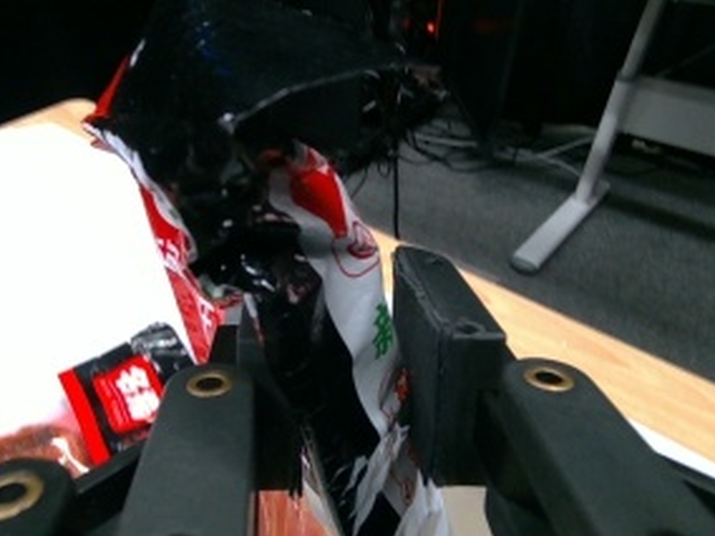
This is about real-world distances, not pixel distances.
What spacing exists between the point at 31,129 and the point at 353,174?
1.266m

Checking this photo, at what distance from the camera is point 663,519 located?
0.168 feet

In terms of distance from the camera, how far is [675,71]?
1.599 m

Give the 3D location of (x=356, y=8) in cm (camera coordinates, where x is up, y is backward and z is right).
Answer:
(71.1, -148.8, -0.6)

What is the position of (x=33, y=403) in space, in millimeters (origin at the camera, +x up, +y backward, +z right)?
(-76, -288, -180)

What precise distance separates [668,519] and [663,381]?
33.7 centimetres

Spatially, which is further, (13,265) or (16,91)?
(16,91)

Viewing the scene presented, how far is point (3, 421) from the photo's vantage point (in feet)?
0.914

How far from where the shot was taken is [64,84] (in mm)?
1289

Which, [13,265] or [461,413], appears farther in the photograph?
[13,265]

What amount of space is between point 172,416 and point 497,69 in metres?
1.612

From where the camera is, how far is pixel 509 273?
144.3 centimetres

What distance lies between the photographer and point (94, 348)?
0.320m

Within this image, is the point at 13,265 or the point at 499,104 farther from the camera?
the point at 499,104

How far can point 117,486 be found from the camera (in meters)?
0.062

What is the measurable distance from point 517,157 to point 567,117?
277 mm

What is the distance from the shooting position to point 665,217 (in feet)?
5.453

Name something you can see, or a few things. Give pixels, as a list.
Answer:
- crumpled bag (247,106)
